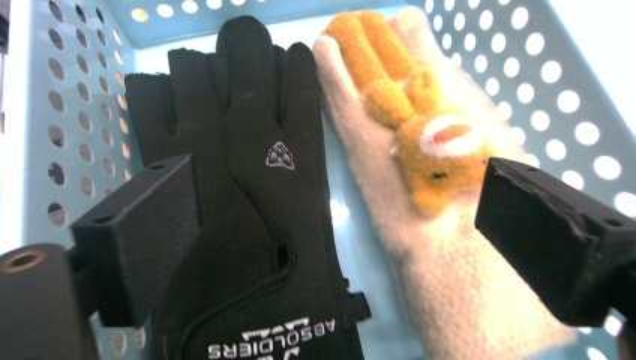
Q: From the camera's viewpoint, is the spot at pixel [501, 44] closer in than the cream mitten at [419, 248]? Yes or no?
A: no
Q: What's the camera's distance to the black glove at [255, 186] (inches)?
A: 5.7 inches
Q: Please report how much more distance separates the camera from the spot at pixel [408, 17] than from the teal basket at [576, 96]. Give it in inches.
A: 2.5 inches
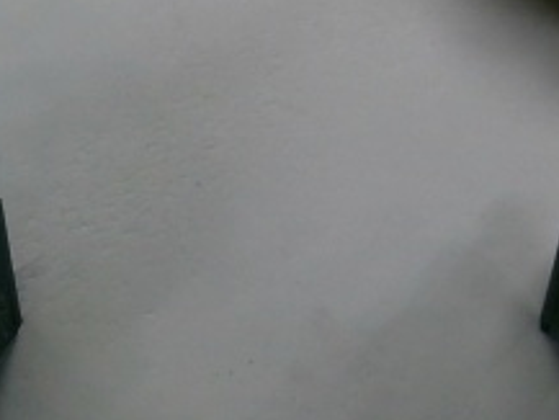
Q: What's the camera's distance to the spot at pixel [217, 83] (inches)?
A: 4.7 inches
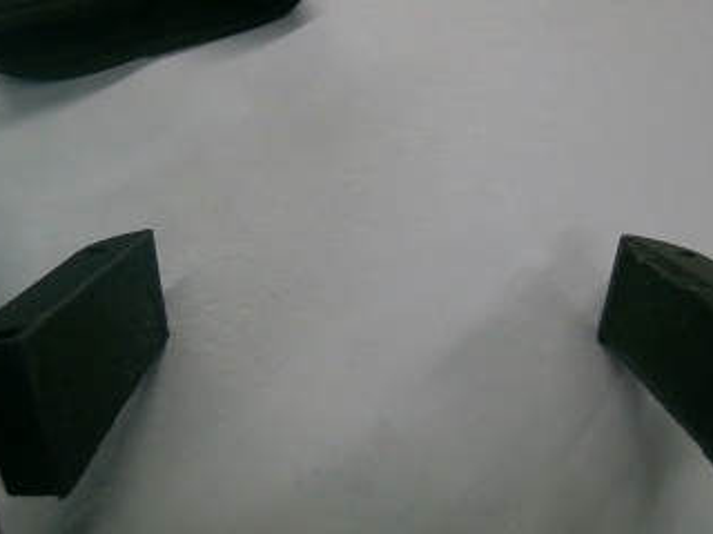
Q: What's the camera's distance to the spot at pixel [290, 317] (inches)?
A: 4.0 inches
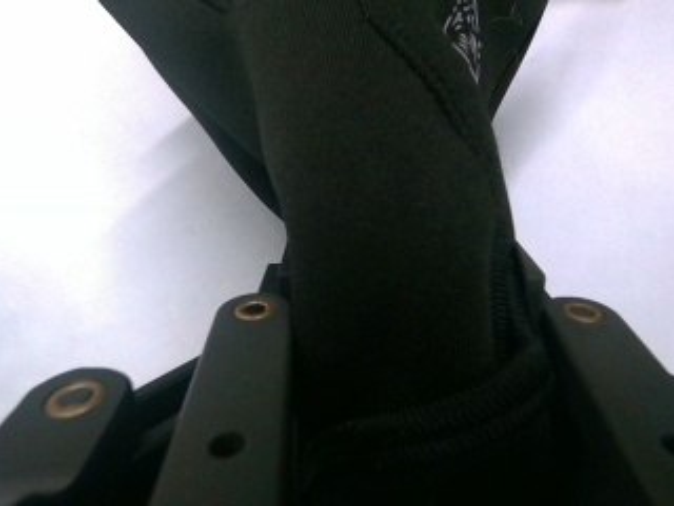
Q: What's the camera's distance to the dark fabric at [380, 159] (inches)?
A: 2.9 inches
